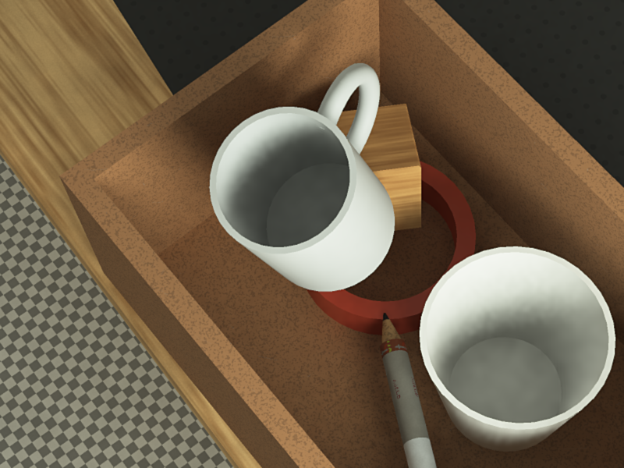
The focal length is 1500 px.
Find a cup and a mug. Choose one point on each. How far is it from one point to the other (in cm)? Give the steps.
Cup: at (515, 345), depth ≈ 78.8 cm
Mug: at (306, 188), depth ≈ 74.3 cm
Difference in the image plane ≈ 13.7 cm
Depth difference = 78.8 - 74.3 = 4.5 cm
Straight-line distance = √(difference in the image plane² + depth difference²) = √(13.7² + 4.5²) = 14.4 cm
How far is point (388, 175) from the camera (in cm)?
74.8
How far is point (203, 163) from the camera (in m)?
0.778
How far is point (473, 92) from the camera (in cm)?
74.3
